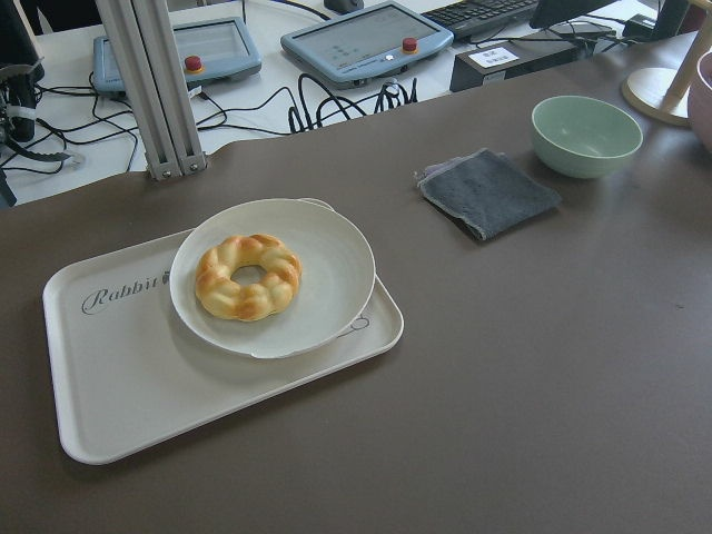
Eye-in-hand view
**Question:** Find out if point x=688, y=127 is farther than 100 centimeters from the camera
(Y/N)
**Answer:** N

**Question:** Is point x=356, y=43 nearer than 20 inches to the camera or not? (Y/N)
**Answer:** N

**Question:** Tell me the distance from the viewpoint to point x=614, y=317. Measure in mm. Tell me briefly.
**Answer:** The estimated depth of point x=614, y=317 from the camera is 517 millimeters.

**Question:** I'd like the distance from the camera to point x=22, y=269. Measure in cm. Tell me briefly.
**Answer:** The camera sees point x=22, y=269 at a depth of 53.6 centimeters.

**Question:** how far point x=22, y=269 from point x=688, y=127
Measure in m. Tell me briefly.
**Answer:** The direct distance between point x=22, y=269 and point x=688, y=127 works out to 0.872 meters.

